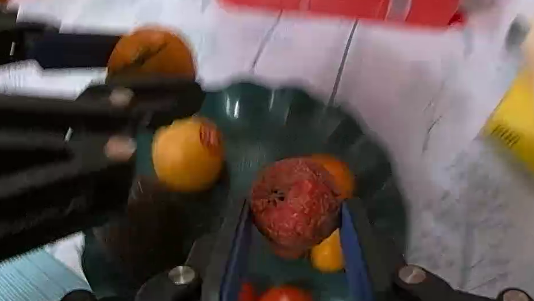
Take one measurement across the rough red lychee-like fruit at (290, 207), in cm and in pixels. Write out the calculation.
True size ≈ 3.0 cm
Endpoints: (250, 207), (339, 207)
Size in the image = 339 − 250 = 89 px
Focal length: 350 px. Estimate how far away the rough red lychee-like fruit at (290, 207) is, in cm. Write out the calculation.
Distance from the camera = focal length × true size / size in the image = 350 × 3.0 / 89 = 11.8 cm
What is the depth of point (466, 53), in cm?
34.7
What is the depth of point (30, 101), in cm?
7.4
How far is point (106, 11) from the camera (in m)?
0.42
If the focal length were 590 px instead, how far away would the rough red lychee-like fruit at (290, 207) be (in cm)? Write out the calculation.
Distance from the camera = focal length × true size / size in the image = 590 × 3.0 / 89 = 19.9 cm
